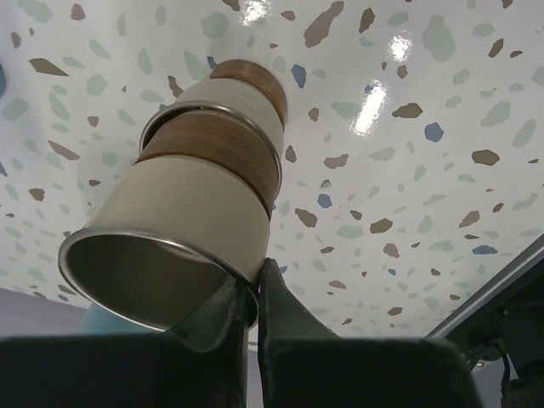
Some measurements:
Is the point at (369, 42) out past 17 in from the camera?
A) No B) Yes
A)
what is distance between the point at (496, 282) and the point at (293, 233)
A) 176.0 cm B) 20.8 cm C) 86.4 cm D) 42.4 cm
B)
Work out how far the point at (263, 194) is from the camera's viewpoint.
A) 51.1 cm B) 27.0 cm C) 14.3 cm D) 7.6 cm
C)
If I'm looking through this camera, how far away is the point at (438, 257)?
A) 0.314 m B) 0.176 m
A)
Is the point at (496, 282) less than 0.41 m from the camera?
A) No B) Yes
B)
